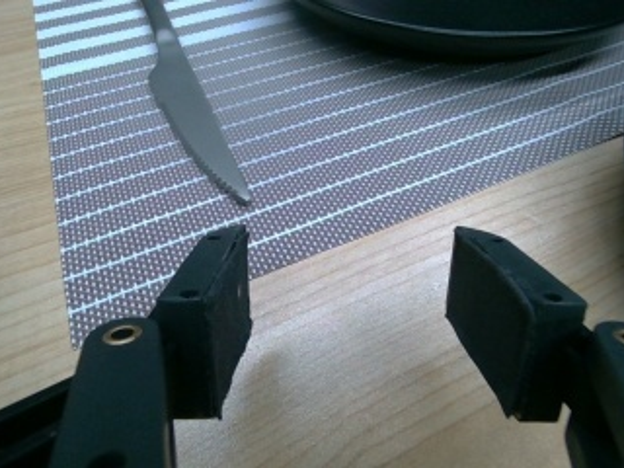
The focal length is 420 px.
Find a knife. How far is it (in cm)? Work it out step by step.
Pixel: (178, 90)
Opposite edges: (165, 115), (205, 96)
Apparent span = √((205 - 165)² + (115 - 96)²) = 44 px
Physical span ≈ 2.0 cm
Distance = focal length · physical span / apparent span = 420 · 2.0 / 44 = 19.1 cm
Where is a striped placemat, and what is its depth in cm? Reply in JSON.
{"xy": [373, 133], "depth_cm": 17.3}
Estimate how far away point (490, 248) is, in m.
0.084
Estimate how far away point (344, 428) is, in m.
0.105
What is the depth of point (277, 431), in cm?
10.5
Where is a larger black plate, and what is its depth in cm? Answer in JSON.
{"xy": [453, 36], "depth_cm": 16.6}
